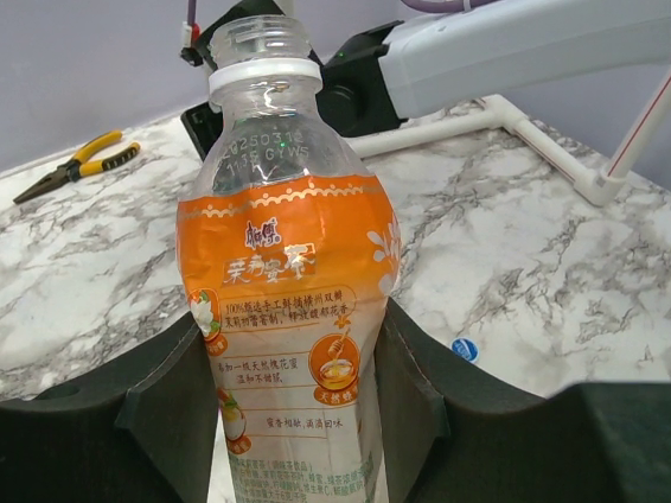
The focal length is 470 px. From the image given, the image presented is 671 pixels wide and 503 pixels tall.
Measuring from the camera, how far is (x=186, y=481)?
99mm

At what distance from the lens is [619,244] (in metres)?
0.58

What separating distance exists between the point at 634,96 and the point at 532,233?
294mm

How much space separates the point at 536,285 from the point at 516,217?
10.8 centimetres

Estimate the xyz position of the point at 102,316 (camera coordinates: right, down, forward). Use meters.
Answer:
(-0.231, 0.064, 0.451)

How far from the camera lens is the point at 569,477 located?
0.122 ft

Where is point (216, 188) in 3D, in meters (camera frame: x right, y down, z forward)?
(-0.029, -0.016, 0.113)

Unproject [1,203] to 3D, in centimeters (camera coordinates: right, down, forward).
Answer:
(-40.0, -5.7, 53.9)

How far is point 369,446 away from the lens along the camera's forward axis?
0.387 ft

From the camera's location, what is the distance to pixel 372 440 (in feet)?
0.40

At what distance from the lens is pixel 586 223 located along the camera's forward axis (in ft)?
1.97

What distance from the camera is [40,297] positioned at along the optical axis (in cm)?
45.9

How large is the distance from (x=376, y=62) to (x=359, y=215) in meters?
0.24

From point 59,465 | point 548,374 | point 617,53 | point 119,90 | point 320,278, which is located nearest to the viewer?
point 59,465

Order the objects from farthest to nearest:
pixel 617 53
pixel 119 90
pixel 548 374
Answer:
pixel 119 90
pixel 548 374
pixel 617 53

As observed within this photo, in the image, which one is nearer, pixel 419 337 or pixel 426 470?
pixel 426 470

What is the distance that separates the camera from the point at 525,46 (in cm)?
28.3

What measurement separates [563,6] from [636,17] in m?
0.04

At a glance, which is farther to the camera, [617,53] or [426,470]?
[617,53]

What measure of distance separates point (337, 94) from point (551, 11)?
0.14m

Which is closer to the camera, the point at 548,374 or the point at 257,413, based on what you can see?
the point at 257,413

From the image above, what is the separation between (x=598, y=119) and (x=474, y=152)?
221 mm

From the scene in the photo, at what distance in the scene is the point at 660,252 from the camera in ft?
1.89
